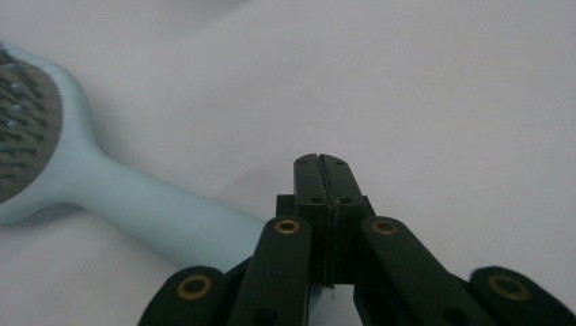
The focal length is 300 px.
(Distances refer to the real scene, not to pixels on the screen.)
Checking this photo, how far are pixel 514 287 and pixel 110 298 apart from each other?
0.122m

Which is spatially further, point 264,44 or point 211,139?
point 264,44

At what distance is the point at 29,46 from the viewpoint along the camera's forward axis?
16.3 cm

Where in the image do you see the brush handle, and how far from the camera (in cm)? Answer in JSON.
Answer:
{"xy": [169, 219], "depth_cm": 10.9}

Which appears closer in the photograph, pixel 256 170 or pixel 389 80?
pixel 256 170

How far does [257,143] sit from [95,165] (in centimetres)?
6.7

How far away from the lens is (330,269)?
7.8 cm

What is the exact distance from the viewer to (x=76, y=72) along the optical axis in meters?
0.155

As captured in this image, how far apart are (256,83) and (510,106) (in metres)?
0.130

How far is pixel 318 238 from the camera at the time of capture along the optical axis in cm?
7.7

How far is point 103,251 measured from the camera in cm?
11.4

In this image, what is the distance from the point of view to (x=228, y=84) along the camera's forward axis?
15.2 cm

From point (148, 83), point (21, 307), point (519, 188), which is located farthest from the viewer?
point (148, 83)

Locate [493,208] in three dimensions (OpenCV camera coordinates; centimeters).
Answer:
(8.7, 1.9, 12.4)

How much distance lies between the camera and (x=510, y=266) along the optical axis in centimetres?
11.5

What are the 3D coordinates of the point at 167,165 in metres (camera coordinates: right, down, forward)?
(-0.054, 0.001, 0.131)

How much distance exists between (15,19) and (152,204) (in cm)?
15.9

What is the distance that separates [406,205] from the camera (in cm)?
12.4
